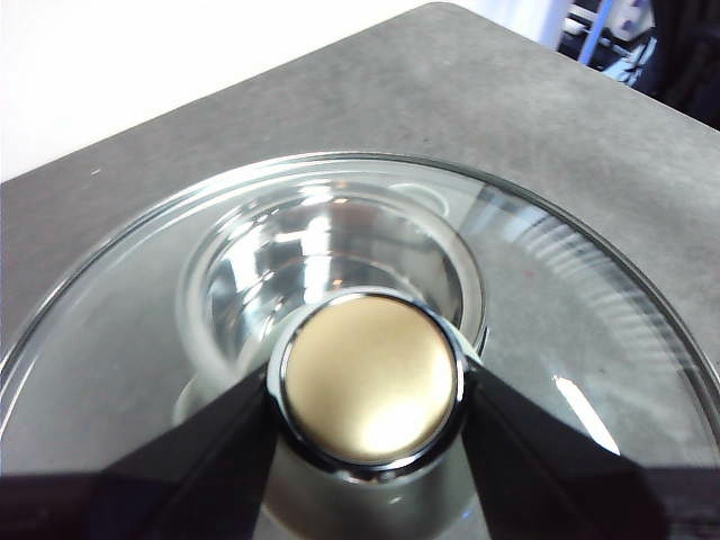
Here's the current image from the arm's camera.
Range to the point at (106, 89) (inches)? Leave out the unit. 25.8
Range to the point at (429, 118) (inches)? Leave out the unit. 30.1
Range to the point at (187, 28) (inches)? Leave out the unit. 27.0
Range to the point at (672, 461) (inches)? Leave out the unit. 17.5
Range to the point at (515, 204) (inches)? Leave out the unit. 8.2
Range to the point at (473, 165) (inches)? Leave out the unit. 27.7
